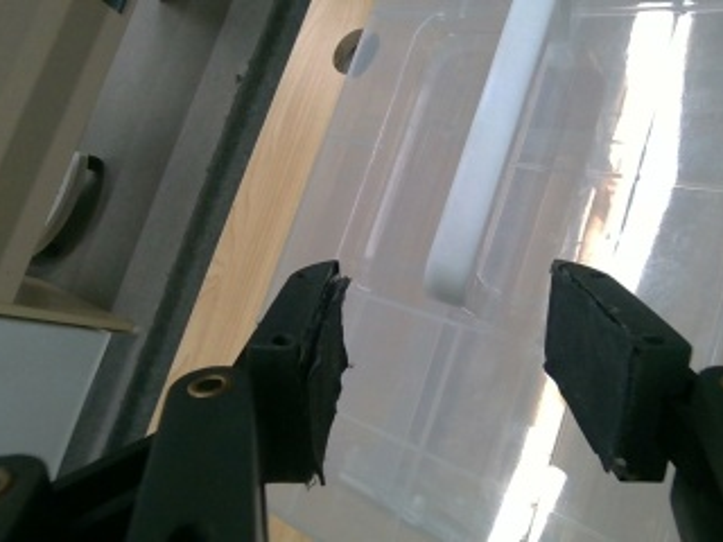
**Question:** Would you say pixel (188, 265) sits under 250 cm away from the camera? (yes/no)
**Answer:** yes

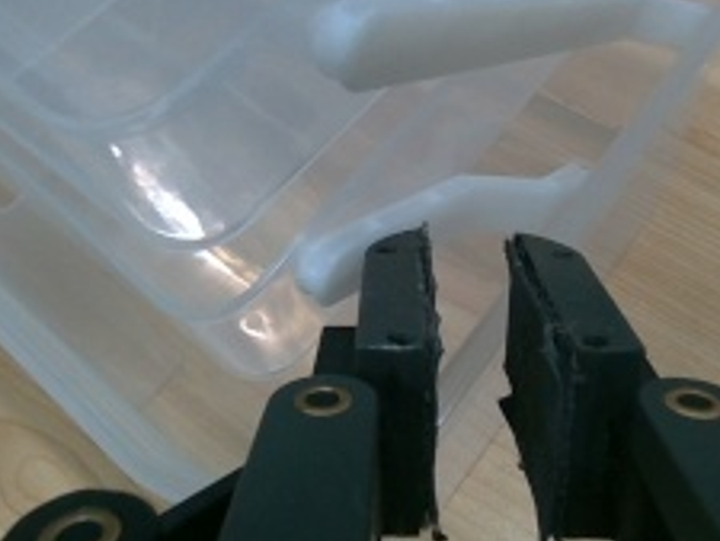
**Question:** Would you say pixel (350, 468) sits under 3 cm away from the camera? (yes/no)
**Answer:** no

